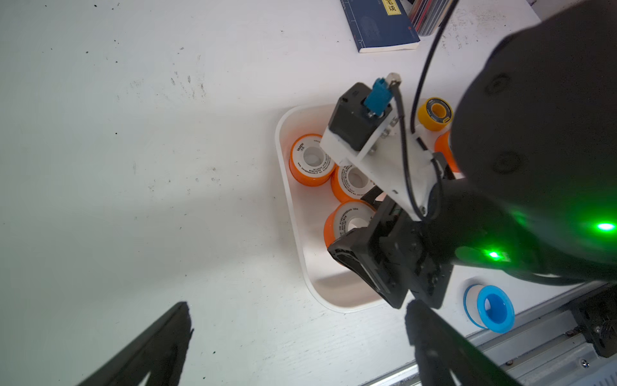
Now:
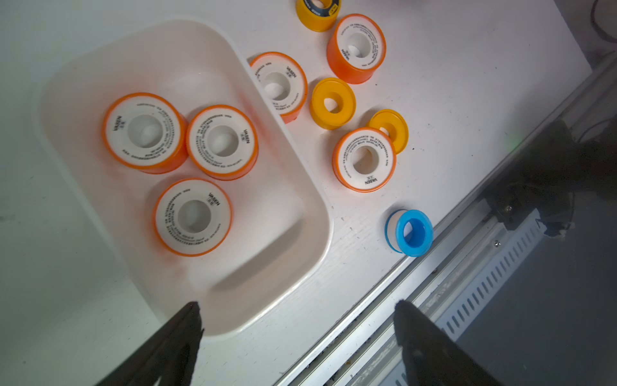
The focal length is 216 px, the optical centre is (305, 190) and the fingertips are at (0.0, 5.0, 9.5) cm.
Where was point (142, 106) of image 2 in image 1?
[316, 142]
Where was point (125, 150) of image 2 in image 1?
[299, 163]
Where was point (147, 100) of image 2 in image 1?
[319, 139]
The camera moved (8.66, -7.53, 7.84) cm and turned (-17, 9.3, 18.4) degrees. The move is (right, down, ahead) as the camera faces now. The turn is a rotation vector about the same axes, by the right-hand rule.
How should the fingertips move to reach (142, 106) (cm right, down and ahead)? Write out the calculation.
Match in image 1: (316, 142)
Lens distortion: small
Without the rotation = (316, 142) rotated by (17, -9.3, -18.4) degrees = (251, 72)
Disparity in x = 251 - 142 = 109 px
Pixels from centre = 251 - 305 = -54 px
Depth = (focal length * move right - pixels from centre * move ahead) / disparity = (216 * 8.66 - (-54) * 7.84) / 109 = (1870.56 - (-423.36)) / 109 = 2293.92 / 109 = 21.0 cm
Right of the camera ≈ -15.9 cm
Down from the camera ≈ -7.6 cm
From the fingertips = (right, down, depth) - fingertips = (-15.9, -7.6, 21.0) - (0.0, 5.0, 9.5) = (-15.9, -12.6, 11.5) cm
Is that point where the fingertips would close? no
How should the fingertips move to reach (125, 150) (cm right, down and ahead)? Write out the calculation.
Match in image 1: (299, 163)
Lens distortion: small
Without the rotation = (299, 163) rotated by (17, -9.3, -18.4) degrees = (242, 103)
Disparity in x = 242 - 125 = 117 px
Pixels from centre = 242 - 305 = -63 px
Depth = (focal length * move right - pixels from centre * move ahead) / disparity = (216 * 8.66 - (-63) * 7.84) / 117 = (1870.56 - (-493.92)) / 117 = 2364.48 / 117 = 20.2 cm
Right of the camera ≈ -16.9 cm
Down from the camera ≈ -3.5 cm
From the fingertips = (right, down, depth) - fingertips = (-16.9, -3.5, 20.2) - (0.0, 5.0, 9.5) = (-16.9, -8.5, 10.7) cm
Is that point where the fingertips would close? no
